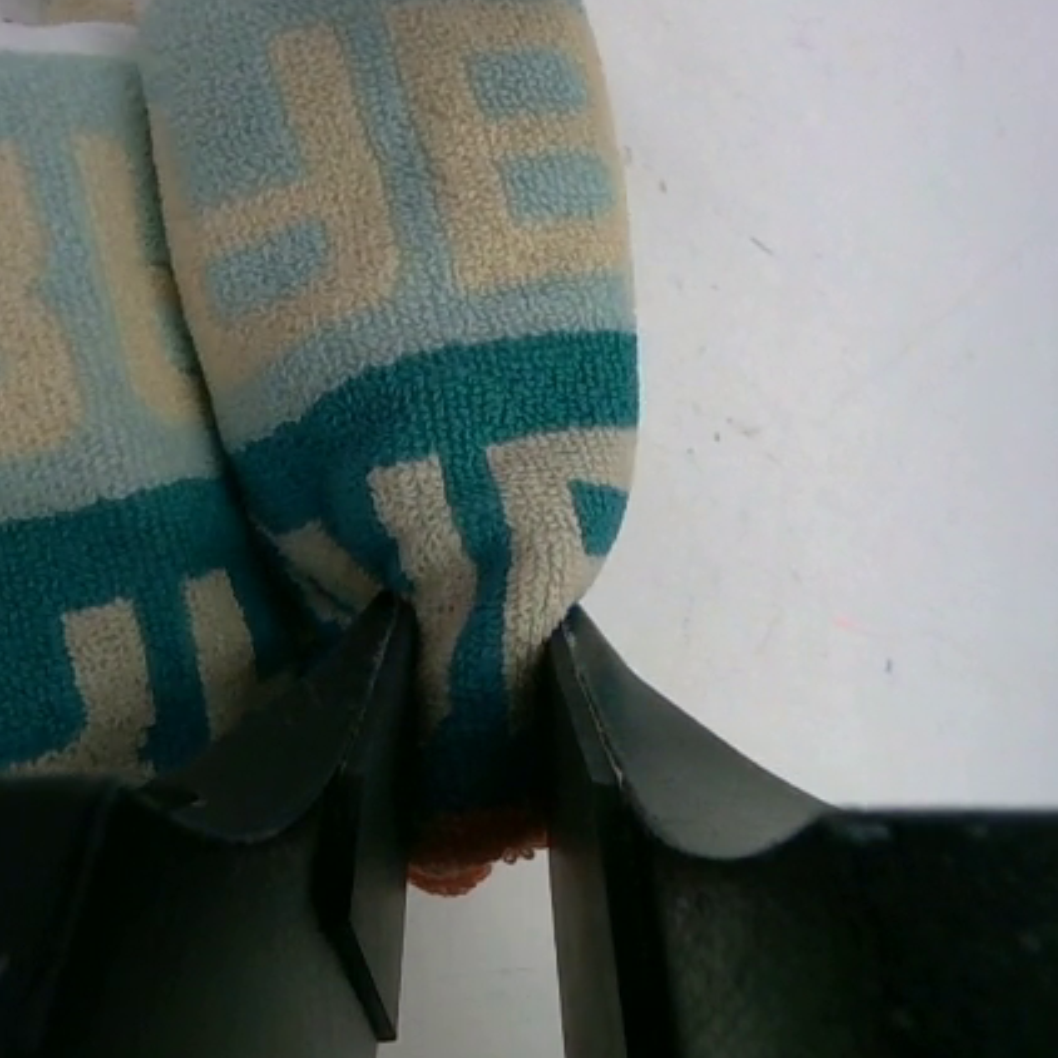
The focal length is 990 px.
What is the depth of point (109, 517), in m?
0.125
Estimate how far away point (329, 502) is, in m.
0.126
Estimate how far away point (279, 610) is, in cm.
14.1
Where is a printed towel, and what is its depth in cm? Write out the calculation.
Location: (394, 164)
Endpoints: (212, 391), (633, 310)
Size in the image = sqrt((633 - 212)^2 + (391 - 310)^2) = 429 px
Actual size: about 5.8 cm
Distance from the camera = focal length * actual size / size in the image = 990 * 5.8 / 429 = 13.4 cm
